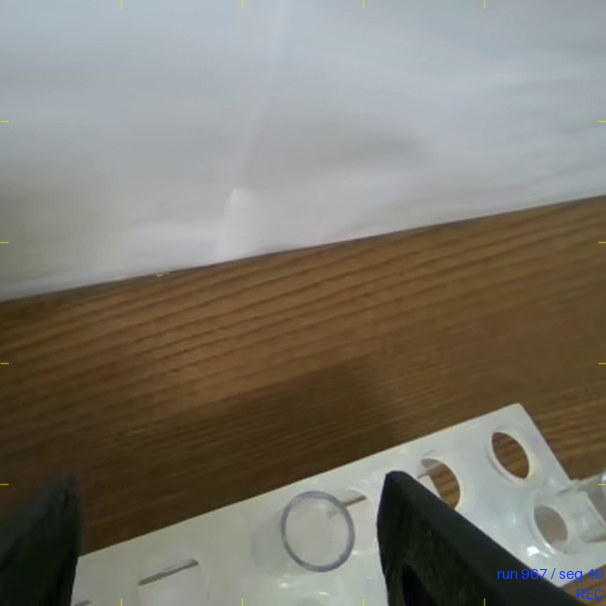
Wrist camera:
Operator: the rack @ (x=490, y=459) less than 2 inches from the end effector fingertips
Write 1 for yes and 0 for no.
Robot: 0
